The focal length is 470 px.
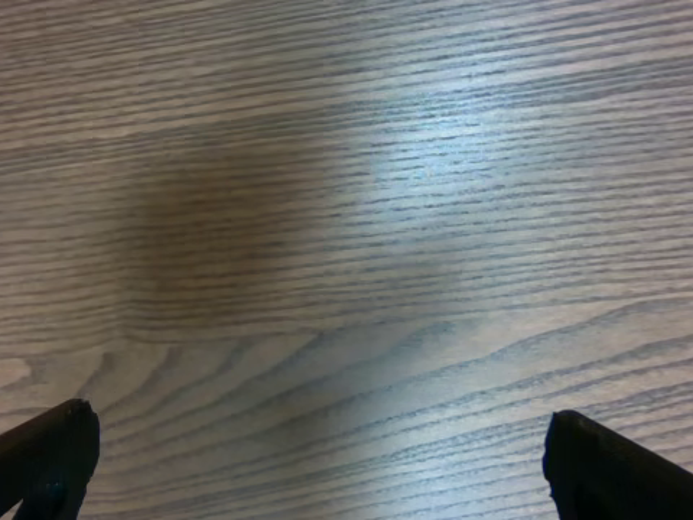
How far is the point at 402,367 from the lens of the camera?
202 millimetres

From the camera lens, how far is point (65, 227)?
18.9 centimetres

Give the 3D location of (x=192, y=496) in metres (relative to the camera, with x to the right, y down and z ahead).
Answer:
(-0.072, 0.110, 0.215)

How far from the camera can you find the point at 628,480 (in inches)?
2.85

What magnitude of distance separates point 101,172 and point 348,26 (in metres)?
0.113

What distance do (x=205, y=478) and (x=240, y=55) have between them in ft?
0.604

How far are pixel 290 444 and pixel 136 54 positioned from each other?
0.572ft

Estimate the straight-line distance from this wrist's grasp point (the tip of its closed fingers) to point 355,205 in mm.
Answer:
109

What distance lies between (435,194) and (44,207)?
16.0 centimetres

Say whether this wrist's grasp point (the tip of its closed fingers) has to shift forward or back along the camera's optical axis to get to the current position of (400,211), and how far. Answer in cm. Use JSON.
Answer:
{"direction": "forward", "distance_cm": 9.3}

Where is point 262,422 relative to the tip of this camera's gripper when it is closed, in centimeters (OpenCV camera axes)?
(-3.2, 3.8, 11.2)

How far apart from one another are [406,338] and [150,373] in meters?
0.113

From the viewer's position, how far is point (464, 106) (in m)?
0.180

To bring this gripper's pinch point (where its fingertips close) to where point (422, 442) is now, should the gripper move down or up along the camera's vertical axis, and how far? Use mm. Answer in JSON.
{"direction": "down", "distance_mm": 47}

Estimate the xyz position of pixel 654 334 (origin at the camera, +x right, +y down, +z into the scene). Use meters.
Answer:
(0.128, 0.031, 0.199)

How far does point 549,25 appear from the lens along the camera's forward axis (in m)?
0.175

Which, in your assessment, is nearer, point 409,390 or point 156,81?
point 156,81

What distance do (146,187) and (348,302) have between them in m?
0.095

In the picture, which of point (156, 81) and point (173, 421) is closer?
point (156, 81)

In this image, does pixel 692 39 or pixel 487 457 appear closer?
pixel 692 39

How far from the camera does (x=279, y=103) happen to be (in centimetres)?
18.0

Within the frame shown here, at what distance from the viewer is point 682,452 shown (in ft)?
0.688

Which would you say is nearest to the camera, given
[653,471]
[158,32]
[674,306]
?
[653,471]

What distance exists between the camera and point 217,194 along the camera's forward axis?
7.35 inches

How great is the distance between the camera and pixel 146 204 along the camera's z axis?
0.615 ft

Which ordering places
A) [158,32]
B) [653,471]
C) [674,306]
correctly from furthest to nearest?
[674,306]
[158,32]
[653,471]

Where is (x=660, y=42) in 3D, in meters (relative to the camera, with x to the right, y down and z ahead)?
(0.115, -0.080, 0.176)
